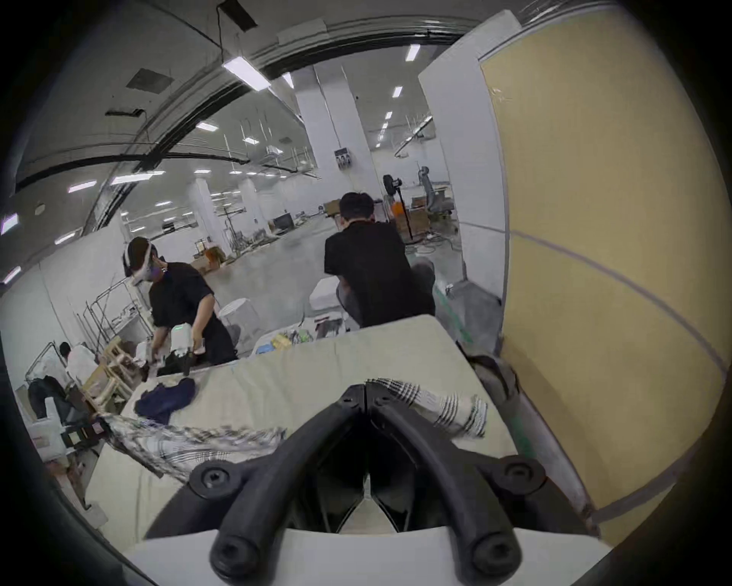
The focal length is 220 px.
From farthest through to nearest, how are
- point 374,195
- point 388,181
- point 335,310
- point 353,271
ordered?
point 374,195
point 388,181
point 335,310
point 353,271

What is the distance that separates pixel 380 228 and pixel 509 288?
0.71m

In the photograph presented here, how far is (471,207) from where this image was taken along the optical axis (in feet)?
4.38

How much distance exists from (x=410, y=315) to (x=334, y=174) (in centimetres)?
342.1

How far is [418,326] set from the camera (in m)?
0.78

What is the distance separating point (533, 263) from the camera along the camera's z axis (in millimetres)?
594

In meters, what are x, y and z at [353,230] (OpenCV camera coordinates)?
(-0.068, -0.335, 1.123)

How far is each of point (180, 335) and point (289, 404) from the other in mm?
632

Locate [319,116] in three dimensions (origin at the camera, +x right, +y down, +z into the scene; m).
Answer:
(-0.856, -3.236, 3.056)

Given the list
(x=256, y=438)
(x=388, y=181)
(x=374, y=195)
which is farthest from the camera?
(x=374, y=195)

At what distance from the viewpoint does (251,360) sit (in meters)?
0.86

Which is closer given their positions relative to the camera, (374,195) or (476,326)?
(476,326)

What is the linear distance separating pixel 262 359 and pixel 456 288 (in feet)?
5.07

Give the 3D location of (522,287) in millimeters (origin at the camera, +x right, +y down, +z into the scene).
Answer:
(591, -22, 686)

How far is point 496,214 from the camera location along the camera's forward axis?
3.655ft

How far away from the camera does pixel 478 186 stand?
116.4cm

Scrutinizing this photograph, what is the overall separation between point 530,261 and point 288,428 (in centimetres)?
94.1

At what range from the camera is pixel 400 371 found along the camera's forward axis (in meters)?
0.62

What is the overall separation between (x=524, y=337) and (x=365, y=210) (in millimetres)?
1001

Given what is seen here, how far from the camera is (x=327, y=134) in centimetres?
321.0

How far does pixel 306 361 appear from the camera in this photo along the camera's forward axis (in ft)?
2.52

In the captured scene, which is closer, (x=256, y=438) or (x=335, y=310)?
(x=256, y=438)
